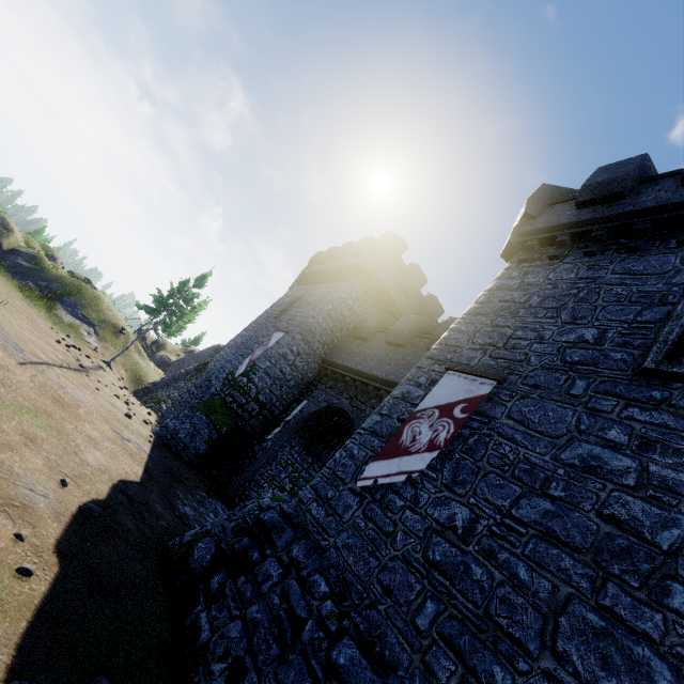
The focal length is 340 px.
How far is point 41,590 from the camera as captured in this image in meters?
4.80

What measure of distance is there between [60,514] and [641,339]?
11.6 metres

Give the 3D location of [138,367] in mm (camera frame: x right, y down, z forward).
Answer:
(-15664, 1932, 26312)

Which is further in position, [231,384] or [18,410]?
[231,384]

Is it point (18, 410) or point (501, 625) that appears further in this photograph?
point (18, 410)

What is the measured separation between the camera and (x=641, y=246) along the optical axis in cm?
873

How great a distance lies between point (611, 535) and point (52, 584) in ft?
26.4

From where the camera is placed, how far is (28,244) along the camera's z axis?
28562 mm

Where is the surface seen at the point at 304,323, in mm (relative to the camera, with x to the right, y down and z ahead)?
(-2231, -1100, 20109)

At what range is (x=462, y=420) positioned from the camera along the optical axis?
25.2ft

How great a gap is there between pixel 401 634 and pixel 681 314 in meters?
7.62

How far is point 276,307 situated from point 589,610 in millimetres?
25464

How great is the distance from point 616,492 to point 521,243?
9216mm

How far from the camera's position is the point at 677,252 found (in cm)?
800

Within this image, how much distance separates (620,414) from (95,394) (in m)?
16.7

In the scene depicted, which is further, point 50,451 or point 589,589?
point 50,451

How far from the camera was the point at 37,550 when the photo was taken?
5293mm

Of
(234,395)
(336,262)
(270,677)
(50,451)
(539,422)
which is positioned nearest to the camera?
(270,677)

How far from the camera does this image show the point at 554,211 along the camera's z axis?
39.5 feet

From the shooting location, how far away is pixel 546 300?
30.6 ft

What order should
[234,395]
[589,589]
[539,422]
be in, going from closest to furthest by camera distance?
[589,589] < [539,422] < [234,395]

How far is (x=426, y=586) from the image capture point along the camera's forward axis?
18.3ft

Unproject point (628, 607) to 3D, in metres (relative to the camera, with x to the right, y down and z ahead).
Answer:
(3.46, 3.21, 4.13)
